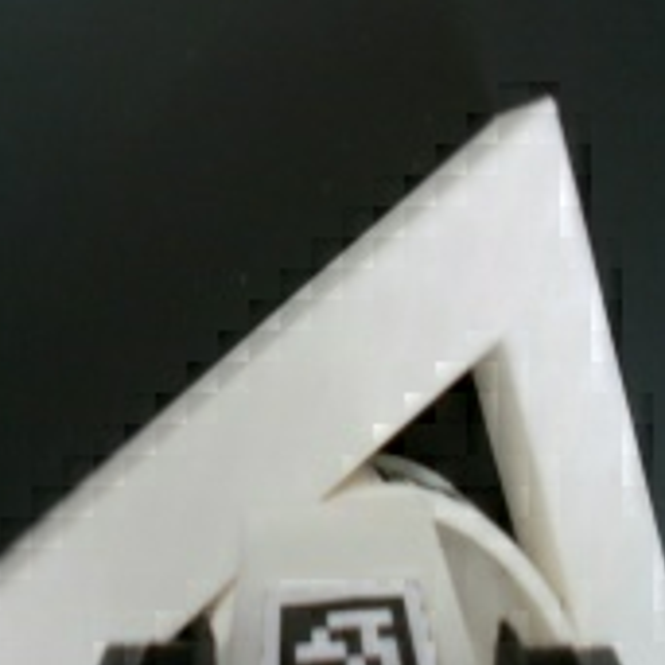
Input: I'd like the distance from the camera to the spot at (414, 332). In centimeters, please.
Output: ~12.2cm
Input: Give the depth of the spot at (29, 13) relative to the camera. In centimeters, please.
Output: ~13.8cm
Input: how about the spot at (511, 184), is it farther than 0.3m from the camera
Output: no
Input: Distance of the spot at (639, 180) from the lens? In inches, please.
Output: ~6.1in
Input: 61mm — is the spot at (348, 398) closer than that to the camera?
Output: no
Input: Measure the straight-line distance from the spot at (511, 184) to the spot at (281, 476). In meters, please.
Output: ~0.056m
